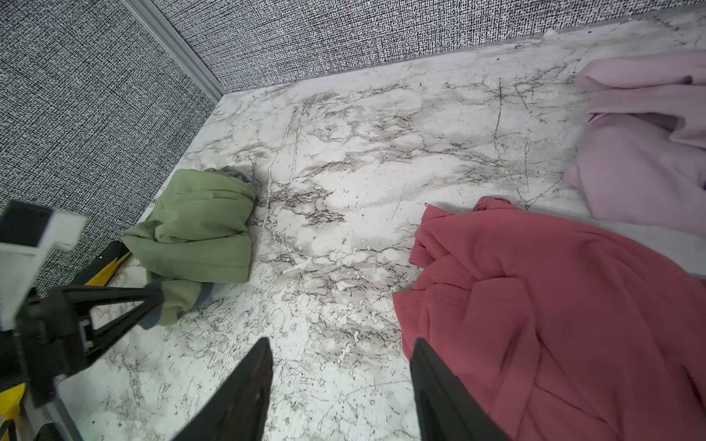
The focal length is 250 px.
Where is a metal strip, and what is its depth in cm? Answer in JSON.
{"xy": [211, 89], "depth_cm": 75.7}
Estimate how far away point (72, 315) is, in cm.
20.8
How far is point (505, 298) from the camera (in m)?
0.191
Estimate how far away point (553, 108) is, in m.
0.299
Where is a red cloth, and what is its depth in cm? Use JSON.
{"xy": [562, 319], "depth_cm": 17.8}
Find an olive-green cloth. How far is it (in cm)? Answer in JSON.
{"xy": [189, 242], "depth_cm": 33.6}
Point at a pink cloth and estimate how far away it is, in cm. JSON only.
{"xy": [636, 112], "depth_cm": 20.9}
